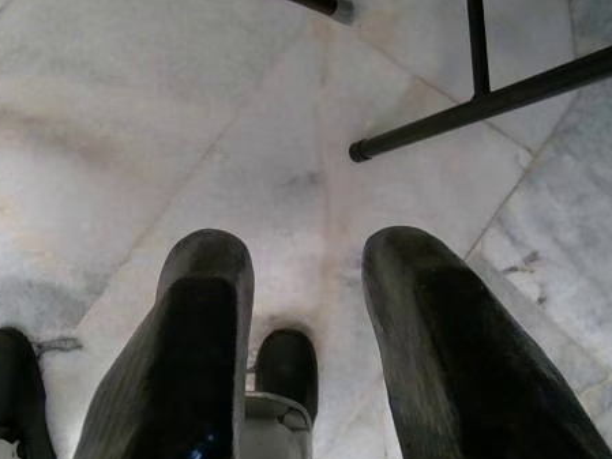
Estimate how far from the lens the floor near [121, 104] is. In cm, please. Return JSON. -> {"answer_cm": 66.5}
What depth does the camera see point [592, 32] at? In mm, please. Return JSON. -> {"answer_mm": 670}
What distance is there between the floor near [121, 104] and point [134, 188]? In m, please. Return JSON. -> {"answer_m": 0.106}
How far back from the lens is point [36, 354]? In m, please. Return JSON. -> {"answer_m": 0.645}
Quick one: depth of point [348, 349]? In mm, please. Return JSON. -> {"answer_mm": 649}
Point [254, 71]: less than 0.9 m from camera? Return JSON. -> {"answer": true}
